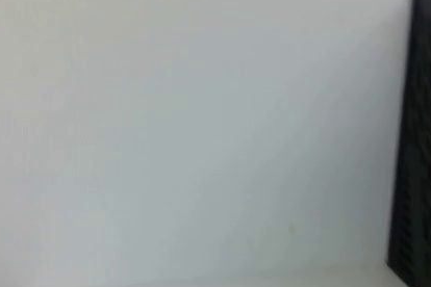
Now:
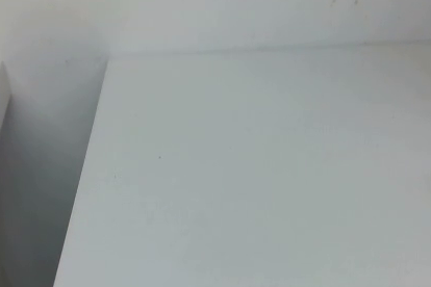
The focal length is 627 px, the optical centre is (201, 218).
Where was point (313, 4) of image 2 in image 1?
[211, 243]
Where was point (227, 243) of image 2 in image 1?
out of view
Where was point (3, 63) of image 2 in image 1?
out of view
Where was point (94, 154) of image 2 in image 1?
out of view
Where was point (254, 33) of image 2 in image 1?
[160, 270]
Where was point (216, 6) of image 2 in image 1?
[123, 248]
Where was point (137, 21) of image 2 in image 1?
[50, 264]
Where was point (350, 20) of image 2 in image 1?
[245, 255]
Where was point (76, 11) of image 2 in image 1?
out of view
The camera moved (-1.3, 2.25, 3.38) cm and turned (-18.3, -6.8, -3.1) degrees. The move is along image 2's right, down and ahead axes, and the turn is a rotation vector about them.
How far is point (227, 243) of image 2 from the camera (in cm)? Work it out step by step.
Match in image 1: out of view, so can't triangulate
Estimated depth ≈ 39.1 cm
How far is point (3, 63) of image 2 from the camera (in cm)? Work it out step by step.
Match in image 1: out of view, so can't triangulate
Estimated depth ≈ 61.0 cm
